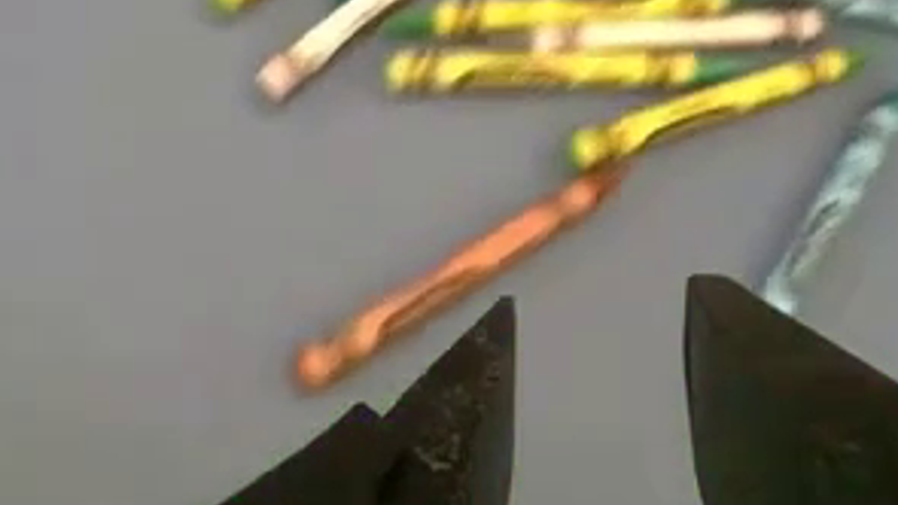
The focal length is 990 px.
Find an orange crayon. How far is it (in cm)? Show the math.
Location: (449, 281)
Endpoints: (294, 378), (622, 174)
Apparent span = sqrt((622 - 294)**2 + (378 - 174)**2) = 386 px
True span ~ 9.1 cm
Distance from the camera = focal length * true span / apparent span = 990 * 9.1 / 386 = 23.3 cm
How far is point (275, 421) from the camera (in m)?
0.215
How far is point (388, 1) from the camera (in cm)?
25.3
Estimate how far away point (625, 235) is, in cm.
24.1
